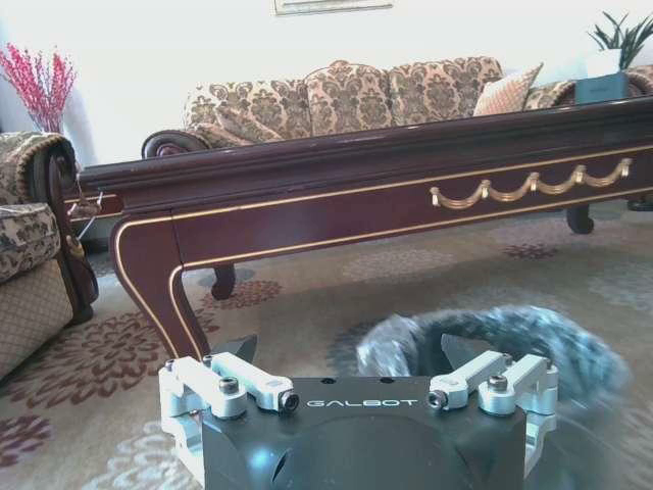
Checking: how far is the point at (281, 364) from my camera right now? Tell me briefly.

About 98.0 centimetres.

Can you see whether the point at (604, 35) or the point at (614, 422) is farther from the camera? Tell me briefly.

Looks like the point at (604, 35).

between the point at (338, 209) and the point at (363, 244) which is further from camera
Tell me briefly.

The farther one is the point at (363, 244).

